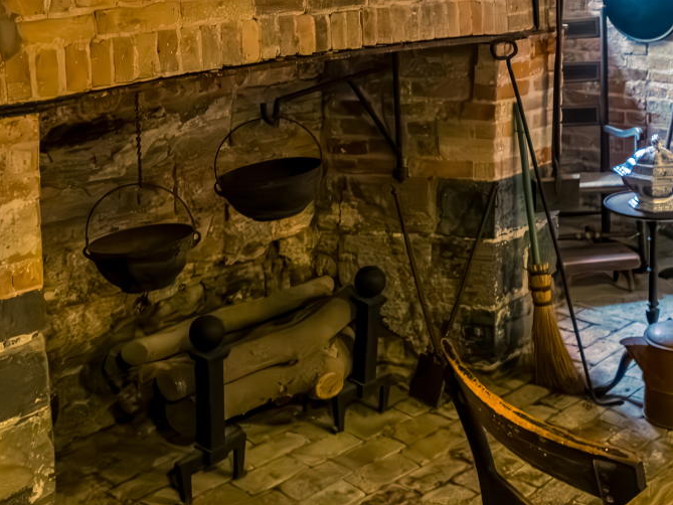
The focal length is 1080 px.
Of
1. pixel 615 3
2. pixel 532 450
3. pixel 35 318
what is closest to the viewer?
pixel 532 450

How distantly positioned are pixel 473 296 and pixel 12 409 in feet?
7.52

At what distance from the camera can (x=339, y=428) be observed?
4.35 m

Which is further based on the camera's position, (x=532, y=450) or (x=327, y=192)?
(x=327, y=192)

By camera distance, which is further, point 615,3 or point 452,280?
point 615,3

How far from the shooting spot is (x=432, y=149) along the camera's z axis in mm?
4620

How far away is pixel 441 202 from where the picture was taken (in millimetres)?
4651

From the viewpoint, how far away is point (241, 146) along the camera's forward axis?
4588 mm

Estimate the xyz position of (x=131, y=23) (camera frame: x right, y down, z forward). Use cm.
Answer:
(-57, -63, 298)

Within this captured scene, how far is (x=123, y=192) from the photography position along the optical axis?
420 centimetres

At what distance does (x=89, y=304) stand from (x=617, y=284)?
3.16 meters

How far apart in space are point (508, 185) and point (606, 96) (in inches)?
94.4

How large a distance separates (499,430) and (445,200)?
235cm

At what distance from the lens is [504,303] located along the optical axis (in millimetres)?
4789

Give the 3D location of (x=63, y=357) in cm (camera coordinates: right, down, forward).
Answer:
(-105, 40, 416)

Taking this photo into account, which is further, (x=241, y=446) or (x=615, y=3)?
(x=615, y=3)

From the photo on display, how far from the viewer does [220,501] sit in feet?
12.6

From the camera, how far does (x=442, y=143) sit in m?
4.59

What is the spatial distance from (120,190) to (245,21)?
116 centimetres

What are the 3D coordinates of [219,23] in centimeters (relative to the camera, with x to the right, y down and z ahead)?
(-35, -68, 320)

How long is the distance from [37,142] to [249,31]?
763 mm

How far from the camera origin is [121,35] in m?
2.96

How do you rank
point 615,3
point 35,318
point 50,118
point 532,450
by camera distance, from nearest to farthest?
point 532,450
point 35,318
point 50,118
point 615,3
